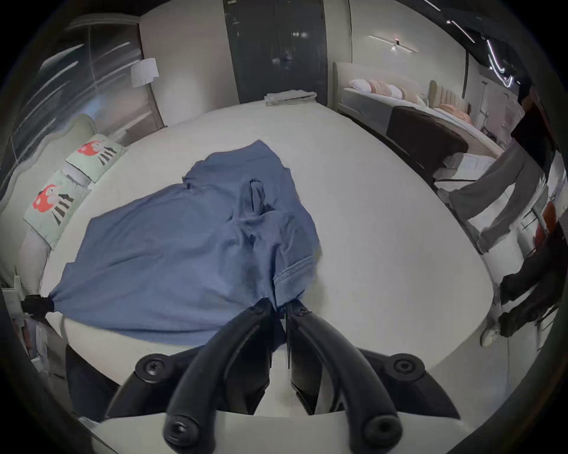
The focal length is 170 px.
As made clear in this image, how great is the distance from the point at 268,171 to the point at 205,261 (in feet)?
0.673

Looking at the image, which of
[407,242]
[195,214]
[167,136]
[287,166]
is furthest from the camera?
[167,136]

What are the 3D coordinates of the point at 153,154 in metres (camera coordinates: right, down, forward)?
(-0.568, -0.321, 0.542)

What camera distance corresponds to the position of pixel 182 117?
2.000 m

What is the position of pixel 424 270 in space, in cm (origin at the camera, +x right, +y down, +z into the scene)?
(19.8, 6.1, 17.7)

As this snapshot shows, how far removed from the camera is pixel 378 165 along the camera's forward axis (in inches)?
13.25

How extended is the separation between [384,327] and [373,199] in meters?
0.206

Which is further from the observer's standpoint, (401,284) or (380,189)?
(380,189)

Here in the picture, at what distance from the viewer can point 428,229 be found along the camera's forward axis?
0.720 ft

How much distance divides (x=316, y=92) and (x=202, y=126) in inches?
96.10

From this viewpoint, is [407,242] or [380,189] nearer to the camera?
[407,242]

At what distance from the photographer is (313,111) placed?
0.664 m

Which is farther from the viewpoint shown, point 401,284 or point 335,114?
point 335,114

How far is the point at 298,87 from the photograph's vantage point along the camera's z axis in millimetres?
2074

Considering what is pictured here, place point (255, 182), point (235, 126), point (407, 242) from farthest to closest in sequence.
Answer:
point (235, 126), point (255, 182), point (407, 242)

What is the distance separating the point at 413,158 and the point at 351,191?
1348 millimetres

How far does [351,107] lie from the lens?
181.6cm

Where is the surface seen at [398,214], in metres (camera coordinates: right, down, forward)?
(0.195, -0.023, 0.243)

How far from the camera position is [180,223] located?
0.777ft

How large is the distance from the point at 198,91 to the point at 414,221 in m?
3.017

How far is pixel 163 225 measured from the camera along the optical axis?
238 mm

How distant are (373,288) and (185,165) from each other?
507 millimetres

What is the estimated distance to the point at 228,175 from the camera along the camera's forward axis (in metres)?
0.316
